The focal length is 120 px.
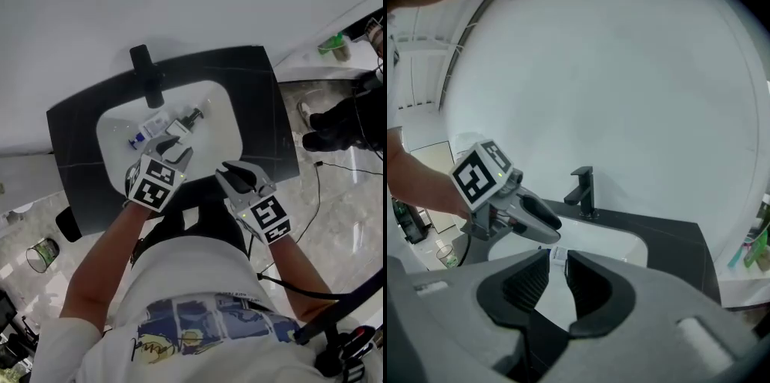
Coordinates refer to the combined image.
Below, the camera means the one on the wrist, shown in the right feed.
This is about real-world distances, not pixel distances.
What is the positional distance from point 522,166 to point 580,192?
428mm

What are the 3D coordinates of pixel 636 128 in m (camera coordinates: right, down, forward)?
(0.189, -0.195, 0.331)

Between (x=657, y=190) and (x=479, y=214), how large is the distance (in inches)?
18.56

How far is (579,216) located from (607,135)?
310 mm

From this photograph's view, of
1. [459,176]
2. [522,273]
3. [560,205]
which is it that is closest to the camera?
[522,273]

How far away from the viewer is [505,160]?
0.503 ft

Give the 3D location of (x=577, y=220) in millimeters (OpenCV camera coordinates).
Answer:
(-4, 110, 434)

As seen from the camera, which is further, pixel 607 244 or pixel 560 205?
pixel 560 205

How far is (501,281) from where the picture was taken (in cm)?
4.5

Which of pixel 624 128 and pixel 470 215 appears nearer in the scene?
pixel 470 215

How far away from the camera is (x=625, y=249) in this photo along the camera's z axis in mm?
350

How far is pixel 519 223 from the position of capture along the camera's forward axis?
0.15 m

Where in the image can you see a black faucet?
(584, 190)

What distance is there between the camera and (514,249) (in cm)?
34.9

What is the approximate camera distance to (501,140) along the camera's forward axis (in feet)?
2.00

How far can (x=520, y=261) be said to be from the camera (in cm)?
7.0

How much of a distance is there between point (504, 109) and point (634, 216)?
0.86 metres

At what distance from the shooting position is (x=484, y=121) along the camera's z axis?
0.63m
